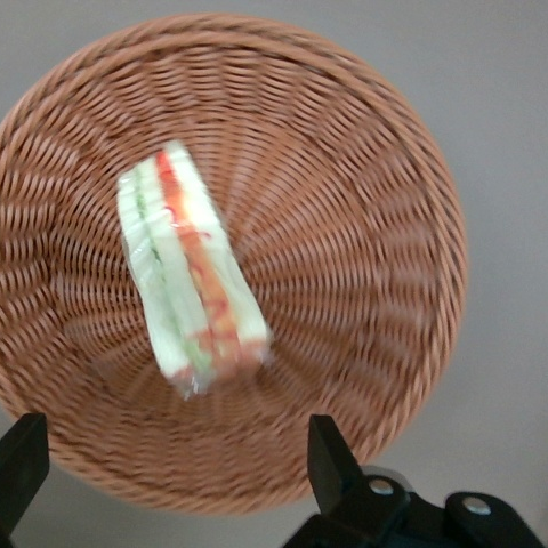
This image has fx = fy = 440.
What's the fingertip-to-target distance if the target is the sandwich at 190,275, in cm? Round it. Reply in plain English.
The Euclidean distance from the gripper fingertips to the sandwich at 190,275 is 6 cm.
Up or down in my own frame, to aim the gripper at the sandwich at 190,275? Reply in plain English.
For pointing at the sandwich at 190,275, the required vertical shift in the gripper frame is up.
